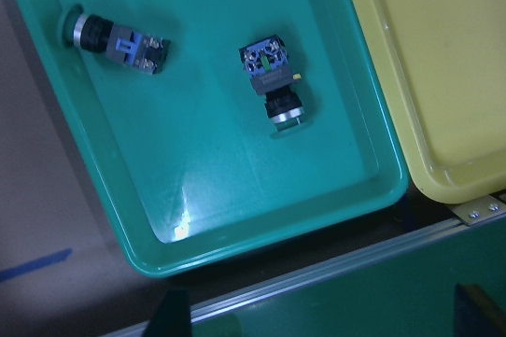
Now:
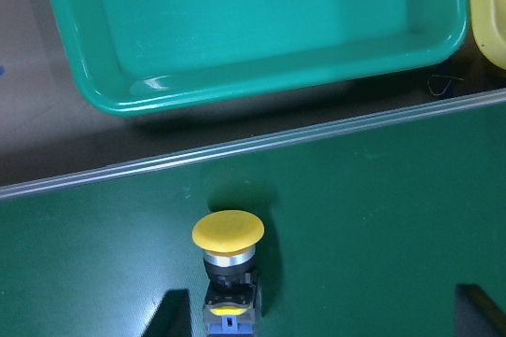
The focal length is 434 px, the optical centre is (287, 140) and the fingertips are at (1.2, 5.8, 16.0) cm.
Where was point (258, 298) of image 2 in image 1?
out of view
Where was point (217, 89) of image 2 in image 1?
[230, 247]
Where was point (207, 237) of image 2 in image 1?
out of view
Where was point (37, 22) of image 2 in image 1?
[93, 214]
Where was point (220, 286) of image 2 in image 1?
out of view
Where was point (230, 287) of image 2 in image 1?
out of view
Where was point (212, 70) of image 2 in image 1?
[224, 230]
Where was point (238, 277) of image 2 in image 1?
out of view
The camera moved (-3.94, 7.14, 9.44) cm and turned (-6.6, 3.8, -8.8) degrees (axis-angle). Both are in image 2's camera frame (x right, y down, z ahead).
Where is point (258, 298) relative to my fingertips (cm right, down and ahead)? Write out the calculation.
Same point in image 1: out of view, so can't triangulate
Estimated depth ≈ 25.0 cm
Right of the camera = (x − centre x) × depth ÷ focal length = (258 − 287) × 25.0 ÷ 434 = -1.7 cm
Down from the camera = (y − centre y) × depth ÷ focal length = (298 − 140) × 25.0 ÷ 434 = 9.1 cm
Offset = (right, down, depth) − fingertips = (-1.7, 9.1, 25.0) − (1.2, 5.8, 16.0) = (-2.9, 3.3, 9.0) cm
Is that point where the fingertips would close? no
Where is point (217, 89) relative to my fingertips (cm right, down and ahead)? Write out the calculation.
Same point in image 1: (230, 247)
Lens distortion: small
Without the rotation = (230, 247) rotated by (6.6, -3.8, 8.8) degrees = (190, 184)
Disparity in y = 184 − 89 = 95 px
Pixels from centre = 184 − 140 = 44 px
Depth = (focal length × move down − pixels from centre × move ahead) ÷ disparity = (434 × 7.14 − 44 × 9.44) ÷ 95 = (3098.76 − 415.36) ÷ 95 = 2683.4 ÷ 95 = 28.2 cm
Right of the camera = (x − centre x) × depth ÷ focal length = (217 − 287) × 28.2 ÷ 434 = -4.5 cm
Down from the camera = (y − centre y) × depth ÷ focal length = (89 − 140) × 28.2 ÷ 434 = -3.3 cm
Offset = (right, down, depth) − fingertips = (-4.5, -3.3, 28.2) − (1.2, 5.8, 16.0) = (-5.7, -9.1, 12.2) cm
Is that point where the fingertips would close? no
